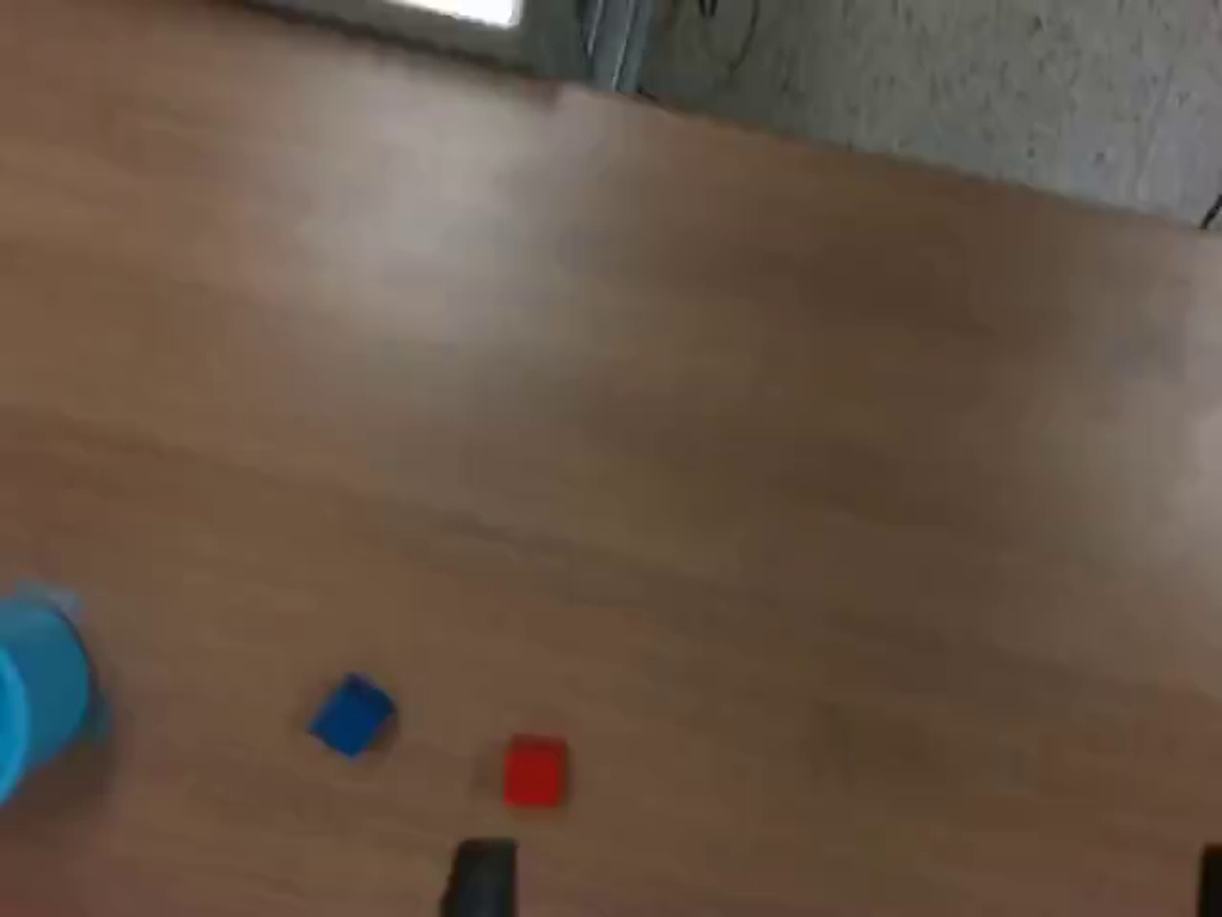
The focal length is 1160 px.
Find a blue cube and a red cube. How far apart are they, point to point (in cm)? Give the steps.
Blue cube: pixel (354, 715), depth ~ 53.1 cm
Red cube: pixel (537, 763), depth ~ 53.1 cm
Gap across the image ~ 8.6 cm
Depth gap = 53.1 - 53.1 = 0.0 cm
Total distance = sqrt(gap across the image**2 + depth gap**2) = sqrt(8.6**2 + 0.0**2) = 8.6 cm
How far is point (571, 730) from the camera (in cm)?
55.5
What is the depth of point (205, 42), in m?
0.545
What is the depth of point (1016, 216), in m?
0.535
